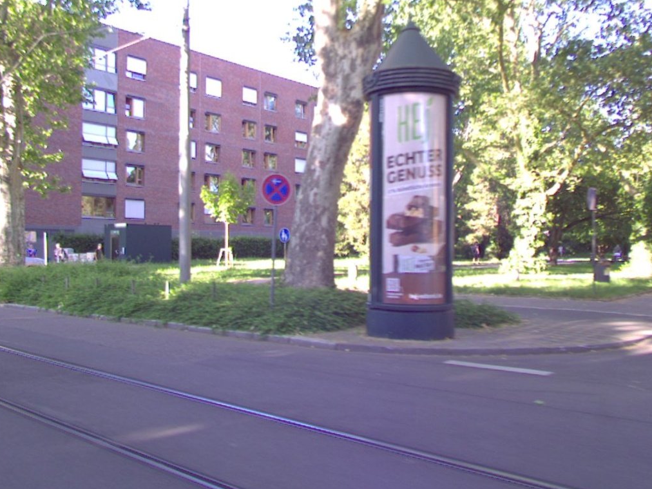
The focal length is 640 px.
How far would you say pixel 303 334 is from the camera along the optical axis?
1135cm

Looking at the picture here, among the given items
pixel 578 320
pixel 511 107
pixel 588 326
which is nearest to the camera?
pixel 588 326

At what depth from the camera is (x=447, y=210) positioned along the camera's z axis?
10.7 meters

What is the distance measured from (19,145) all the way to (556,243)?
120ft

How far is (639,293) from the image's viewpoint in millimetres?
20165

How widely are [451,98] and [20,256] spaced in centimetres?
1901

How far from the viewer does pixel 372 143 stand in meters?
10.8

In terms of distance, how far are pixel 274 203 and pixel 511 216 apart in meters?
22.6

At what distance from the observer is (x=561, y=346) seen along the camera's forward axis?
10138mm

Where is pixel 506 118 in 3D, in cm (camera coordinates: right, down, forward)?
(764, -518, 2721)

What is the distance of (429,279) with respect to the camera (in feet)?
34.3

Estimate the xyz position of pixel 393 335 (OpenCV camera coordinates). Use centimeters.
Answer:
(110, 144, 1051)

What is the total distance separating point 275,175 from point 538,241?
22923mm

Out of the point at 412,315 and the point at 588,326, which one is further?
the point at 588,326

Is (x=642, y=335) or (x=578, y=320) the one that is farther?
(x=578, y=320)

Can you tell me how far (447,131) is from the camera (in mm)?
10677

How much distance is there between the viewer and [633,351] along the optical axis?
10283 millimetres

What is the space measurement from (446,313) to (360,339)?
1472 mm

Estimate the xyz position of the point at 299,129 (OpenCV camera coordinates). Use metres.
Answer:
(-3.00, -13.10, 74.95)

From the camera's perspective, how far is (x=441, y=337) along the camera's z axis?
10.5 meters

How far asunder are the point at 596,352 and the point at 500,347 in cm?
155

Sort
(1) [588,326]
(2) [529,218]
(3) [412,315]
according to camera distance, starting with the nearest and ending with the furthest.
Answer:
(3) [412,315] < (1) [588,326] < (2) [529,218]

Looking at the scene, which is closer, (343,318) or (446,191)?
(446,191)
